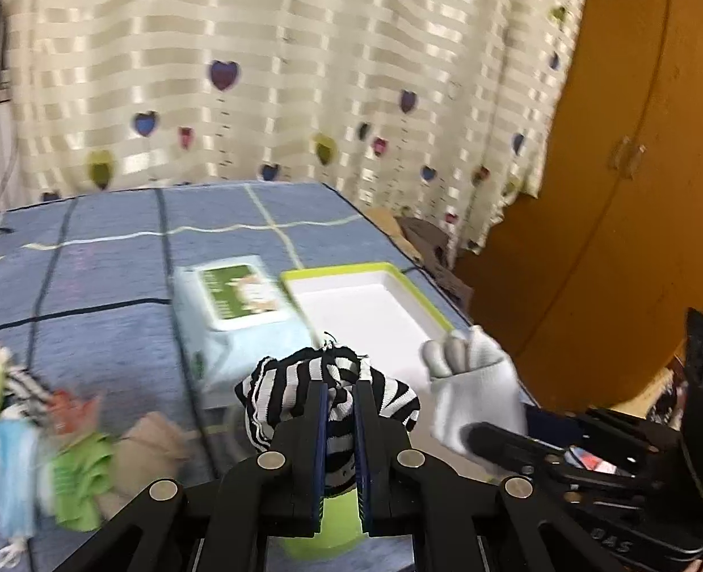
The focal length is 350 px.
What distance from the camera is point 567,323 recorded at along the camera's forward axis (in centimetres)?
90.4

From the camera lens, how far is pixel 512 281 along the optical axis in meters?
1.061

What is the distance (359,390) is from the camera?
0.110 metres

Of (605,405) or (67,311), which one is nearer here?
(67,311)

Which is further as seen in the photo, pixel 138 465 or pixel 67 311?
pixel 67 311

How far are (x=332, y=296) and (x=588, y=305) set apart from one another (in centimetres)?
82.9

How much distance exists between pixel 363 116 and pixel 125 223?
521mm

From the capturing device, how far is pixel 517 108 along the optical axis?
0.798 meters

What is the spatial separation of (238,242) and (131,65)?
370mm

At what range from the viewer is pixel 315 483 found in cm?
7.0

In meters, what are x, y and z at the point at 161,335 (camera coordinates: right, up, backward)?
(-0.180, -0.046, -0.295)

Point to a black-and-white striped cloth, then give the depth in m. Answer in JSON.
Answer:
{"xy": [280, 391], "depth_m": 0.125}

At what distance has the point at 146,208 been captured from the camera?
470 mm

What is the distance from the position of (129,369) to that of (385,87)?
0.759 m

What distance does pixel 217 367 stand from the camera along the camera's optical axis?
0.234 m

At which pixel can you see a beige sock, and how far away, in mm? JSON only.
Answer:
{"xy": [149, 449], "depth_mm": 174}

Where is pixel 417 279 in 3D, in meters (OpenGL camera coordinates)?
(0.091, 0.010, -0.476)

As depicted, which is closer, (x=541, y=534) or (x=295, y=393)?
(x=541, y=534)

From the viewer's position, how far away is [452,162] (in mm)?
921
